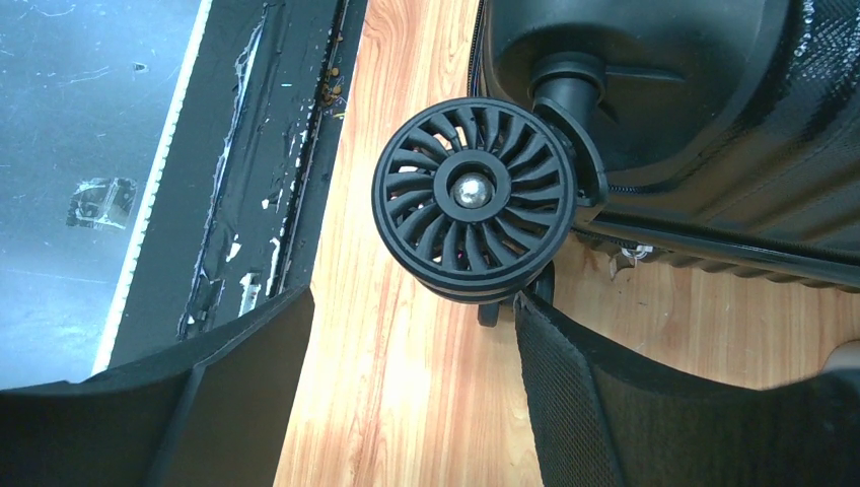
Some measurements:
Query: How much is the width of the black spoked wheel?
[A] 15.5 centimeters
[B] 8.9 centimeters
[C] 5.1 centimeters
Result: C
